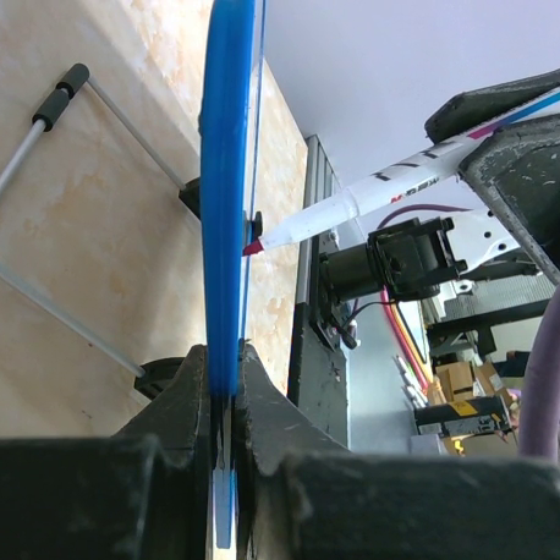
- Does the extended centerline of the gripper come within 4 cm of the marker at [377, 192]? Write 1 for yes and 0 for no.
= 0
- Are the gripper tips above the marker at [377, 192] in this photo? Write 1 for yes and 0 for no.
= 0
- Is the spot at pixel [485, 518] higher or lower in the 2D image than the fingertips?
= lower
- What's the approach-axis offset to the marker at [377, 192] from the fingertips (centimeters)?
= 2.9
